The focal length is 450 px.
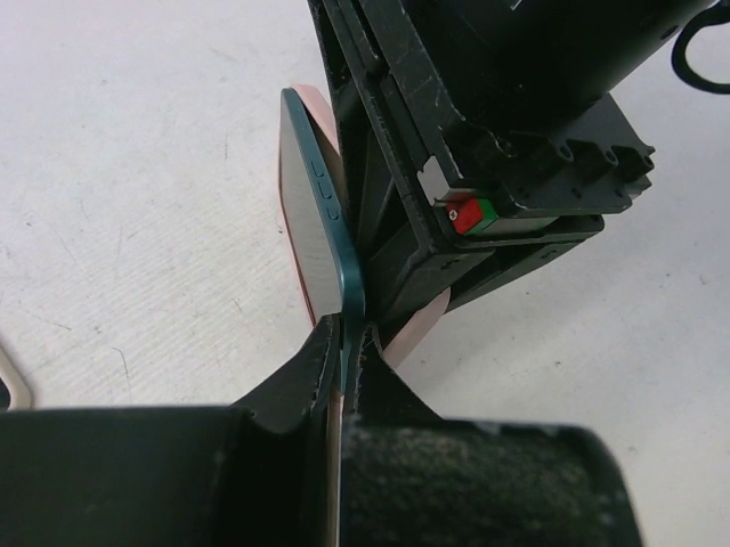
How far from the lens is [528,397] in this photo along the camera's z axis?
23.2 cm

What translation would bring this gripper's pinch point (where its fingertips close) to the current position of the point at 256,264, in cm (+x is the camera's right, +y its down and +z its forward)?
(-5.7, -2.5, 11.3)

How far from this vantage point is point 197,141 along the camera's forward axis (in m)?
0.296

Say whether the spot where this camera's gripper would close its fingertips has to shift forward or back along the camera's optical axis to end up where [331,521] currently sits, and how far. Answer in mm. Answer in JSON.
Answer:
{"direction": "back", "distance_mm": 68}

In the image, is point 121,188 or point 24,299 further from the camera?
point 121,188

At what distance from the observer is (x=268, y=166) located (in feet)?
0.942

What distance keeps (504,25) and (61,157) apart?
11.97 inches

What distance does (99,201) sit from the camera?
0.281 metres

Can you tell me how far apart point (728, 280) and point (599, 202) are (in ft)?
0.702

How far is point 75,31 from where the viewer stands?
335mm

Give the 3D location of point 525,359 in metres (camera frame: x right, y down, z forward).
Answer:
(0.087, 0.043, 0.239)

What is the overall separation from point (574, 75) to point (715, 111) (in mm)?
282

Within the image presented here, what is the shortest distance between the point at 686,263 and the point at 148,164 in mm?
335

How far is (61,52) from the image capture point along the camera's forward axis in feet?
1.074

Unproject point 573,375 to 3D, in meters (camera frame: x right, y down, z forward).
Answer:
(0.111, 0.051, 0.235)

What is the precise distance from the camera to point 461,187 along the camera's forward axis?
0.293ft

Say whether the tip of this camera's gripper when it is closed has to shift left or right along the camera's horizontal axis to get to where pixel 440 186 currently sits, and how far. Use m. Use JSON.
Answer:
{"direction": "right", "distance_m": 0.021}

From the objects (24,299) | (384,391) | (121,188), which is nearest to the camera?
(384,391)

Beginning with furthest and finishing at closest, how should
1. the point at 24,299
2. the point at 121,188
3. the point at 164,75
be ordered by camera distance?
1. the point at 164,75
2. the point at 121,188
3. the point at 24,299

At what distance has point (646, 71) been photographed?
31.0 cm

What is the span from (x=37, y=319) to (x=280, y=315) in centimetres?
13.9

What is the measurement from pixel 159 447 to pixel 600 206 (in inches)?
4.14

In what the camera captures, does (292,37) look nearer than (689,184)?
No

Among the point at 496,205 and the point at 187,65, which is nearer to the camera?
the point at 496,205

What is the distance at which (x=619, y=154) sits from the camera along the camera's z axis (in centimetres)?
10.9

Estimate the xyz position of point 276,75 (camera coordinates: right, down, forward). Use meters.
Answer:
(-0.061, -0.143, 0.315)

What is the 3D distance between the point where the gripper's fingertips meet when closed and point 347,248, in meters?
0.027
